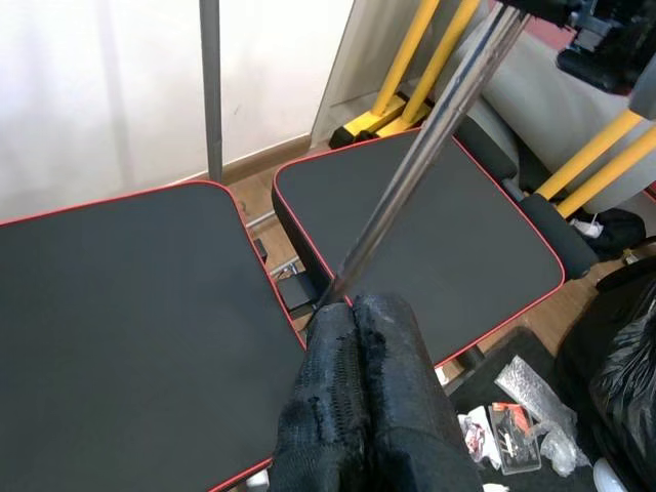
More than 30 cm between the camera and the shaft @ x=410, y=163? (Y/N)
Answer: N.
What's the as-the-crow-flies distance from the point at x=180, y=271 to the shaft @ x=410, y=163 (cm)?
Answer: 21.8
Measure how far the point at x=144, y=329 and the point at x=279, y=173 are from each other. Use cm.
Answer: 22.4
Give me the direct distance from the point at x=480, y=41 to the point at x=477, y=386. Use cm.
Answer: 82.1
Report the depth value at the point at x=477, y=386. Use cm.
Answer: 87.3
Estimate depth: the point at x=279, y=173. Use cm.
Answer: 46.9
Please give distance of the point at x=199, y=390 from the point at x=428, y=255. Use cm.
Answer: 26.4
